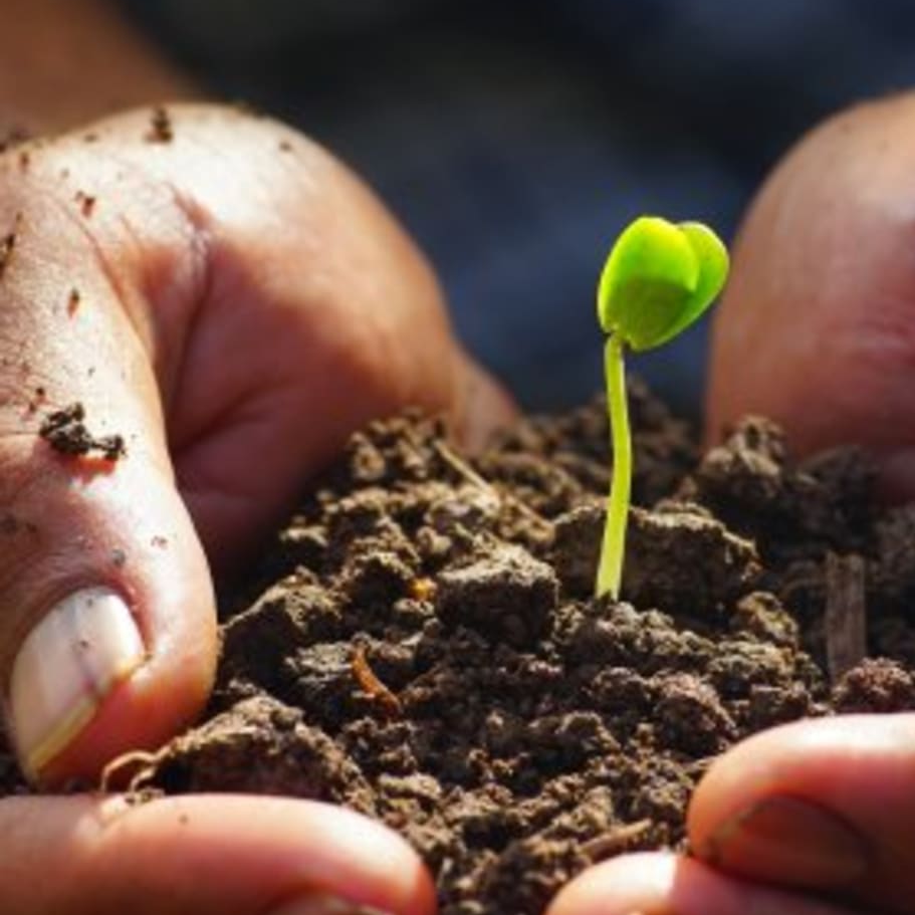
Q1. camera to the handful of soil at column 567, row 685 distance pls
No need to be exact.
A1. 12 in

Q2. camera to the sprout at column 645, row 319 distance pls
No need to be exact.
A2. 12 in

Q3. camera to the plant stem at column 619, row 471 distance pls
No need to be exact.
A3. 12 in

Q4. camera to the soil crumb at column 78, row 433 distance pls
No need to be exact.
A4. 12 in

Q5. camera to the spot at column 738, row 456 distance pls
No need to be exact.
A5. 13 in

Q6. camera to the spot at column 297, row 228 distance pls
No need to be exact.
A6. 15 in

